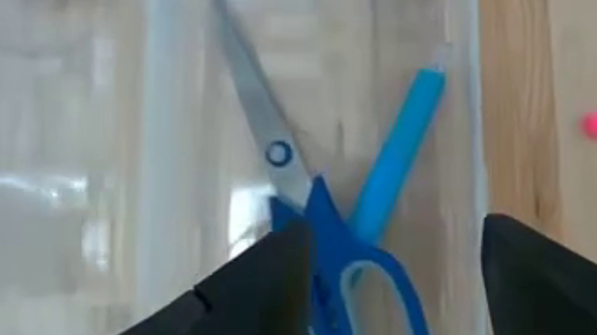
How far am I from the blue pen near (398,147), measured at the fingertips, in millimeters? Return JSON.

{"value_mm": 137}

